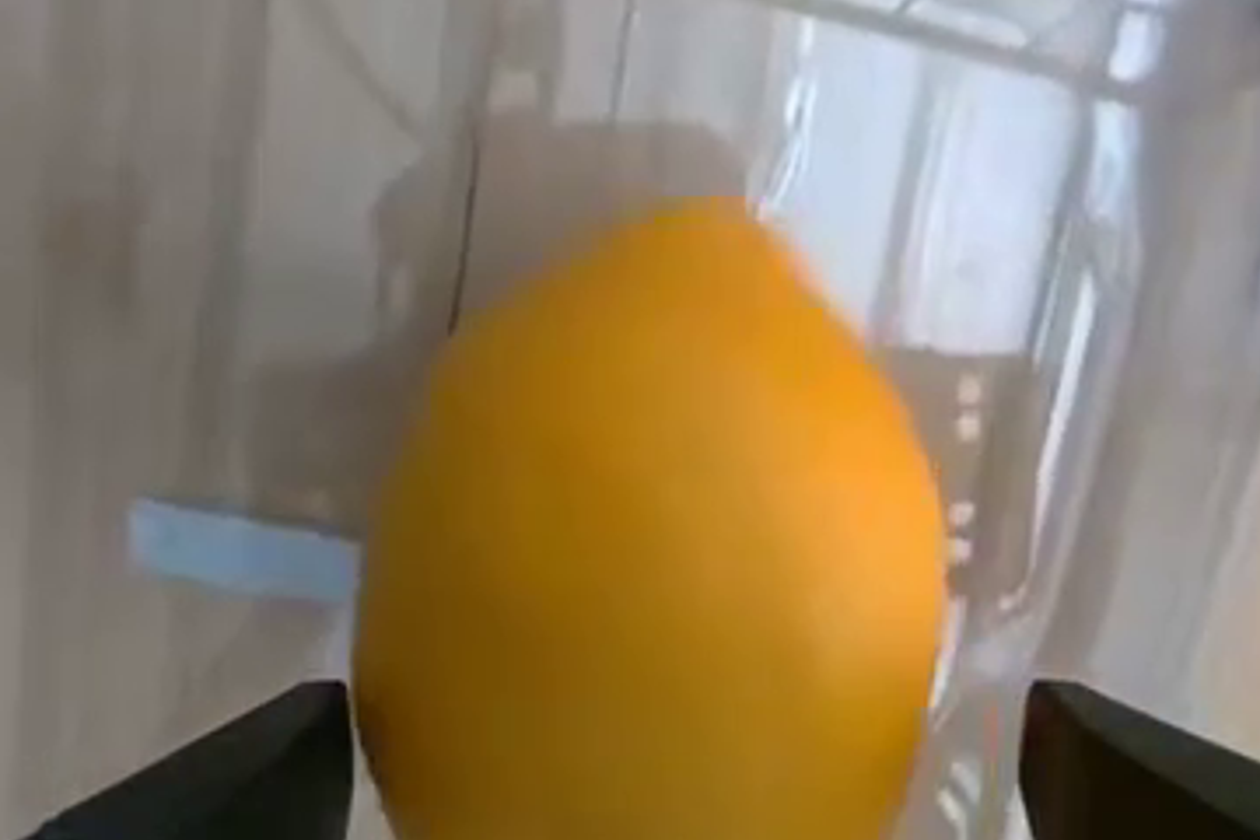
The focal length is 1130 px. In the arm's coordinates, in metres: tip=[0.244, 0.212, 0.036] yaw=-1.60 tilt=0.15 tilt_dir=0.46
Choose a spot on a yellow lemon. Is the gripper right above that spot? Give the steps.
Yellow lemon: pixel (652, 600)
Going straight down, the gripper lands at: (698, 739)
Gap right in the picture ≈ -0.004 m
Gap up in the picture ≈ 0.016 m
Picture right, in the arm's axes = (cos(yaw), sin(yaw)) = (cos(-1.60), sin(-1.60)) = (-0.029, -1.000)
Picture up, in the arm's axes = (-sin(yaw), cos(yaw)) = (1.000, -0.029)
Move = gap right × picture right + gap up × picture up = -0.004 × (-0.029, -1.000) + 0.016 × (1.000, -0.029) = (0.016, 0.004) m
New position = tip + move = (0.244, 0.212) + (0.016, 0.004) = (0.260, 0.216) m
Length of the move = √(0.016² + 0.004²) = 0.016 m
Lined up (within 0.02 m)? 0.016 < 0.02, so yes
